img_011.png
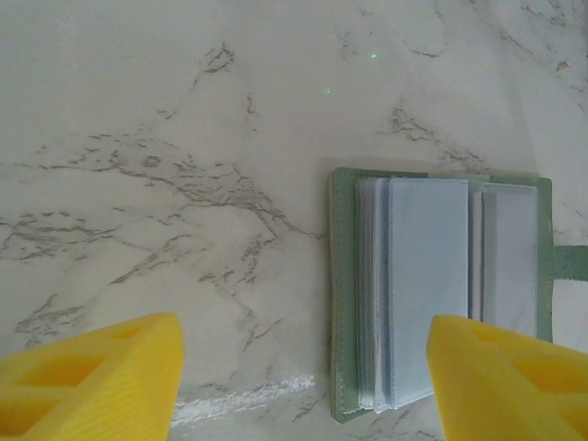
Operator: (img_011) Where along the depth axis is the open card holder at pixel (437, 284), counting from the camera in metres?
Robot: about 0.171 m
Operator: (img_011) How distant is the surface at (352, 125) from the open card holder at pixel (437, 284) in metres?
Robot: about 0.079 m
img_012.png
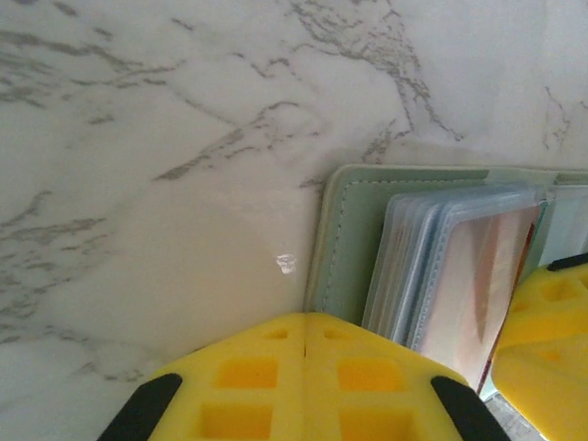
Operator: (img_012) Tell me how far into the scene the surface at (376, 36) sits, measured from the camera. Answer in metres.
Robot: about 0.077 m
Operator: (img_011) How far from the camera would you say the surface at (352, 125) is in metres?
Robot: about 0.167 m
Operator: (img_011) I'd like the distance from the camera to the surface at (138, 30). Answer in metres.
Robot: about 0.127 m
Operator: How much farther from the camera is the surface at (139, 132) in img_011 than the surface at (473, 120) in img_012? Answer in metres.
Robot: 0.024 m
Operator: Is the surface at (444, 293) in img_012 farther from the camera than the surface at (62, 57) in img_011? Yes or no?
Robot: no
